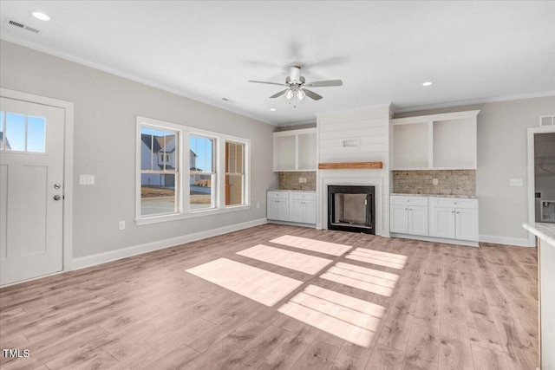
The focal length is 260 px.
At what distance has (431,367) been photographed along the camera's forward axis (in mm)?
1639

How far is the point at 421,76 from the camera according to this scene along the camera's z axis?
13.0 ft

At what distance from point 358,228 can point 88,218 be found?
4821 millimetres

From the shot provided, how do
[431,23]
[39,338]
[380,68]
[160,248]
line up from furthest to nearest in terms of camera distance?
[160,248] > [380,68] > [431,23] > [39,338]

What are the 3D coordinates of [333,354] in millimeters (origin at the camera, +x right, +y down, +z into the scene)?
(375, 1140, 1765)

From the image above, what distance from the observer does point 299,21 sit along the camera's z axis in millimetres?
2578

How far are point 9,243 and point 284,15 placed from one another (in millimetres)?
3765

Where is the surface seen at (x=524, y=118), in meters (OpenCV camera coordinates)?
(4.43, -1.20, 4.72)

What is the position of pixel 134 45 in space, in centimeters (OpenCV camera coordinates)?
(-166, -163, 307)

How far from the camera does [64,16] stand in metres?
2.52

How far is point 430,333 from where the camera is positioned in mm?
2014

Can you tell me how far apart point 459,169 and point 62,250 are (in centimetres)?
659

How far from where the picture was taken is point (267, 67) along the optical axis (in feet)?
11.9

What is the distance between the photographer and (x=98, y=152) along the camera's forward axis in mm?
3621

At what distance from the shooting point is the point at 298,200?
259 inches

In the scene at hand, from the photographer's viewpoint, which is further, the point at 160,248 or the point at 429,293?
the point at 160,248

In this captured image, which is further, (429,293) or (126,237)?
(126,237)

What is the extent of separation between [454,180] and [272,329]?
4990mm

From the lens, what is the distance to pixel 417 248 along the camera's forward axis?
4.52 meters

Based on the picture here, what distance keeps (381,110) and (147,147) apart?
4.53 m

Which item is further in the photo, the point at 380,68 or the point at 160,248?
the point at 160,248

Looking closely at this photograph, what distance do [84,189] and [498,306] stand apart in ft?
15.8

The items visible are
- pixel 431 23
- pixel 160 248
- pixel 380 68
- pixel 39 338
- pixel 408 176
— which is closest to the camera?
pixel 39 338
